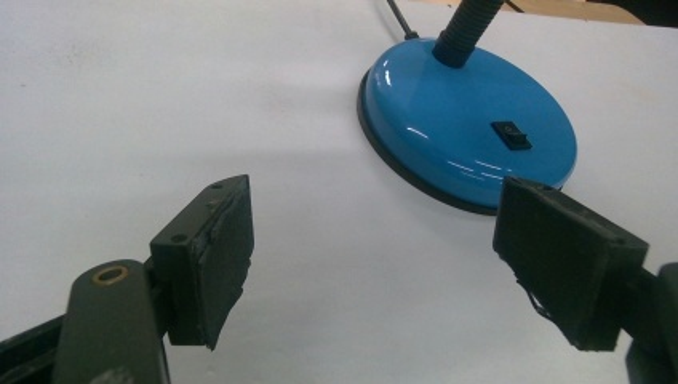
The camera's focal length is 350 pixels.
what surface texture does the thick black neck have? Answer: ribbed, with rings along it
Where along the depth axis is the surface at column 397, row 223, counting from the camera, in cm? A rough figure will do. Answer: 17
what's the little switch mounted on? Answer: on top of the round blue base
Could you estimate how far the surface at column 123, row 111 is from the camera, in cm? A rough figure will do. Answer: 18
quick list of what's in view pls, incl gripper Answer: Two black gripper fingers and a round blue base with a black switch, neck and cord, on a white surface.
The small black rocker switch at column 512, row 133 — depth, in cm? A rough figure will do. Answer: 19
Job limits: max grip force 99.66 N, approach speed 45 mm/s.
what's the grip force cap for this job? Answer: 99.66 N
